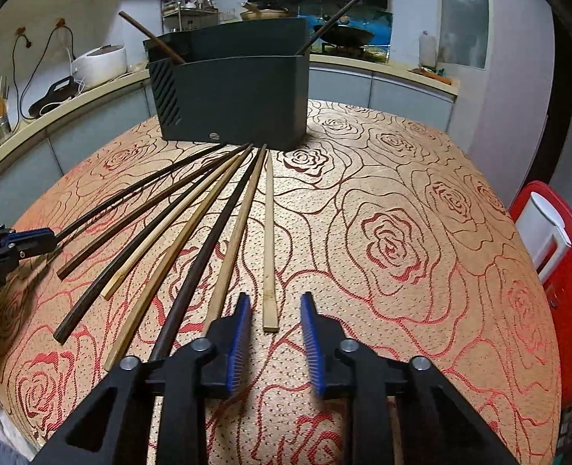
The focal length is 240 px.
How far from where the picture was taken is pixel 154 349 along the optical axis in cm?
10.3

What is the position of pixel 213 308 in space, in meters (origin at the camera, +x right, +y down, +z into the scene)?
(-0.040, 0.042, 0.125)

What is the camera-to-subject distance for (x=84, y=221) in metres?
0.174

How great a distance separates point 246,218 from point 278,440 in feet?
0.488

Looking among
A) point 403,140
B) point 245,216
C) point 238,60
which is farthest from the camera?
point 403,140

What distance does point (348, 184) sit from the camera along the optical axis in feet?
0.736

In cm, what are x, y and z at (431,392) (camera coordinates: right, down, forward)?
(4.7, 4.9, 5.2)

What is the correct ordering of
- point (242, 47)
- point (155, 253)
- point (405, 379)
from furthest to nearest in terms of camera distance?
point (242, 47) > point (155, 253) > point (405, 379)

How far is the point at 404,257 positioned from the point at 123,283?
19.8cm

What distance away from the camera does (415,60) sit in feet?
3.446

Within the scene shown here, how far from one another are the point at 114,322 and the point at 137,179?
0.582 feet

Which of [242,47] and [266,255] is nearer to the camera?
[266,255]

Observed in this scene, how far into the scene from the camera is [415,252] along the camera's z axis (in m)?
0.162

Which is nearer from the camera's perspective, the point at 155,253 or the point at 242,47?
the point at 155,253

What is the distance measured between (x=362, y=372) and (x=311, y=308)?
0.047 metres

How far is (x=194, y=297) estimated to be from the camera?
0.131 metres

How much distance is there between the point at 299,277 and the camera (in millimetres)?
145

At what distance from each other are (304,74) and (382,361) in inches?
11.17

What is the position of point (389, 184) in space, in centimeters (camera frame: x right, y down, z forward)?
(10.7, -5.0, 22.9)

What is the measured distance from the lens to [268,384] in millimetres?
97

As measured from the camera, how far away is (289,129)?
255mm

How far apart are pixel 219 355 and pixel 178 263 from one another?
9.3cm

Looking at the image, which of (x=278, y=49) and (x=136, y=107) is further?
(x=136, y=107)
